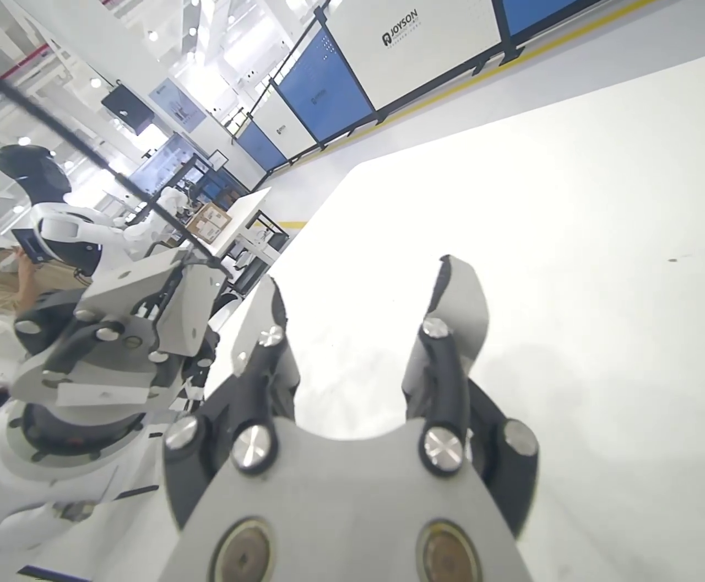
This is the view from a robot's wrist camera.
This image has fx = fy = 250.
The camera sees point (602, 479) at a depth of 4.9 in.
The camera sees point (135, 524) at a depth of 52.3 in.
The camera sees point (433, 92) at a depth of 92.4 in.
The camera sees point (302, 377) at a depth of 11.8 in.
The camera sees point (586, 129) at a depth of 10.1 in.
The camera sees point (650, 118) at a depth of 8.6 in.
